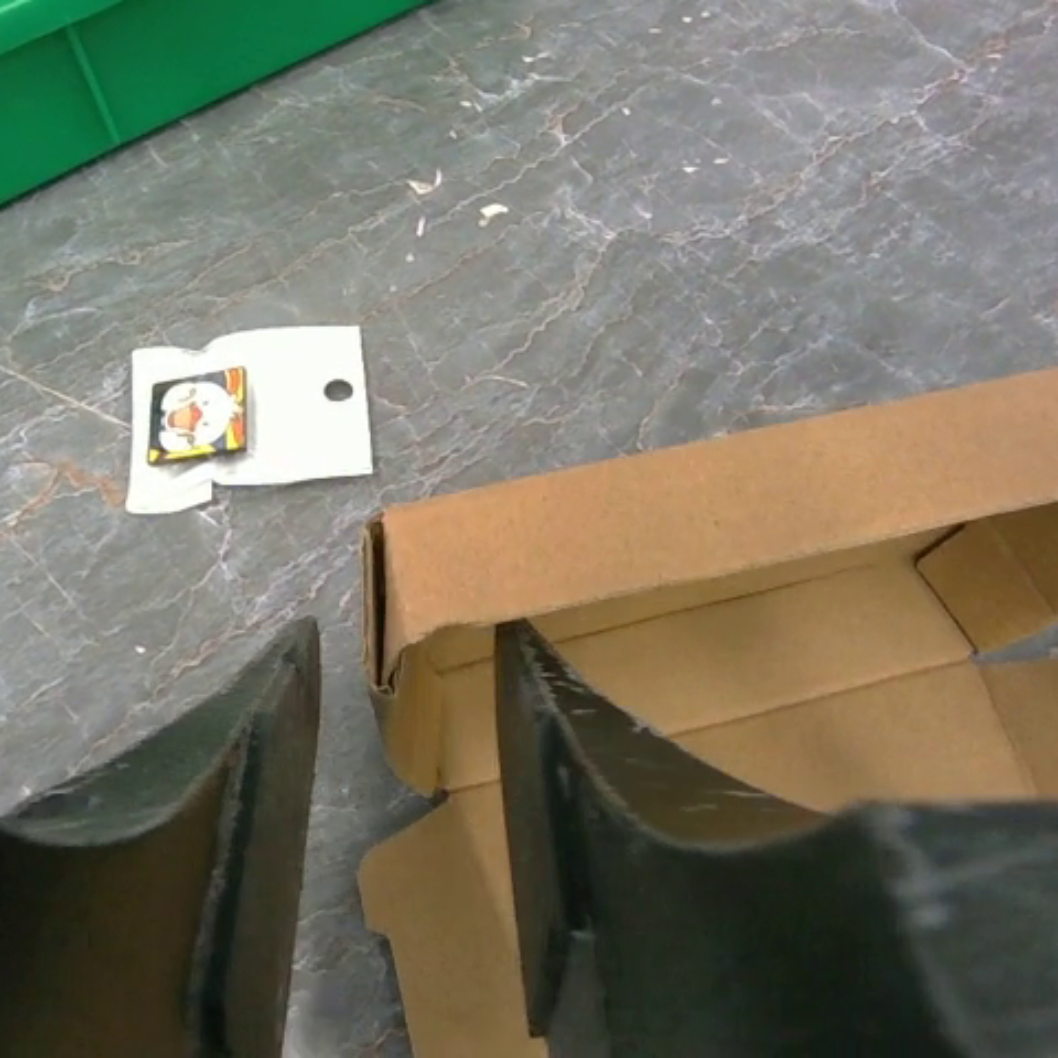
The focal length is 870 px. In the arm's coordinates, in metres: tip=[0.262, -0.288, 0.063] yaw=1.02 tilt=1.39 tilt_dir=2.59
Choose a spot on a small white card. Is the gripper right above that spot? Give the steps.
Small white card: pixel (247, 417)
Spot straight below the gripper: (405, 644)
Gap right in the image ≈ -0.043 m
Gap up in the image ≈ 0.080 m
Image right, in the arm's axes = (cos(yaw), sin(yaw)) = (cos(1.02), sin(1.02)) = (0.523, 0.852)
Image up, in the arm's axes = (-sin(yaw), cos(yaw)) = (-0.852, 0.523)
Move = gap right * image right + gap up * image up = -0.043 * (0.523, 0.852) + 0.080 * (-0.852, 0.523) = (-0.091, 0.005) m
Goal = tip + move = (0.262, -0.288) + (-0.091, 0.005) = (0.171, -0.283) m
Length of the move = sqrt((-0.091)^2 + 0.005^2) = 0.091 m
Lined up (within 0.02 m)? 0.091 >= 0.02, so no
